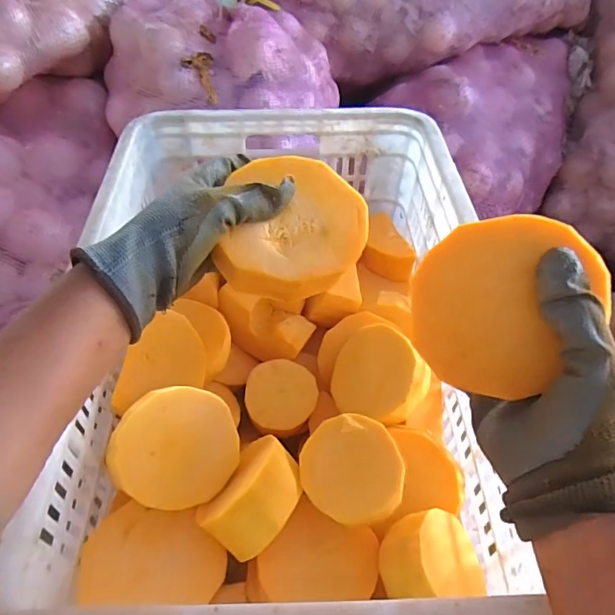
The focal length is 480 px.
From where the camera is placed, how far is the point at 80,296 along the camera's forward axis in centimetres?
28.0

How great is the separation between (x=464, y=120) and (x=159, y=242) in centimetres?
69.3

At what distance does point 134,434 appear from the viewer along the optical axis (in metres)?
0.360

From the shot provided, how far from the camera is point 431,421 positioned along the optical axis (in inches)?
18.58

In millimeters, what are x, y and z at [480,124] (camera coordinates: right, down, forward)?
(298, -316, 829)

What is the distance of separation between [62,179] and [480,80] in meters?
0.737

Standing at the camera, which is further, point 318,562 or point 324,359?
point 324,359

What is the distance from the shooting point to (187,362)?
451 millimetres

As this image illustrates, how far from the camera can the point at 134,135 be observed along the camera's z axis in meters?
0.529

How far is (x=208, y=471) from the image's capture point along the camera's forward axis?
1.264ft

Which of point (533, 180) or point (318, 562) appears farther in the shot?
point (533, 180)

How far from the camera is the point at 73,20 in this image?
2.331 feet

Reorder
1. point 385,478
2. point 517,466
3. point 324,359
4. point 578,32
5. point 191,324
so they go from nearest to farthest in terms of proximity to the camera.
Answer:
point 517,466 < point 385,478 < point 191,324 < point 324,359 < point 578,32

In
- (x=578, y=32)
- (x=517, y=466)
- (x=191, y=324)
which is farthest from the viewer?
(x=578, y=32)

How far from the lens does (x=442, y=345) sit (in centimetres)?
26.9

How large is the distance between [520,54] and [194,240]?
33.01 inches

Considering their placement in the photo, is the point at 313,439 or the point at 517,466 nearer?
the point at 517,466

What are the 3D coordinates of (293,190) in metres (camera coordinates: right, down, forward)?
(-0.010, -0.085, 0.350)

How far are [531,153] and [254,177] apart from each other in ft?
2.209

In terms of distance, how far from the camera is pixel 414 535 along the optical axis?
1.165ft

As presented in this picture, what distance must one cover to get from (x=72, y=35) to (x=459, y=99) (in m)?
0.604

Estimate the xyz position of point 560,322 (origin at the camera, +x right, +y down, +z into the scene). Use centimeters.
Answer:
(12.8, 0.8, 24.3)

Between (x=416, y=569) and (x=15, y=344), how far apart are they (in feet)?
0.992
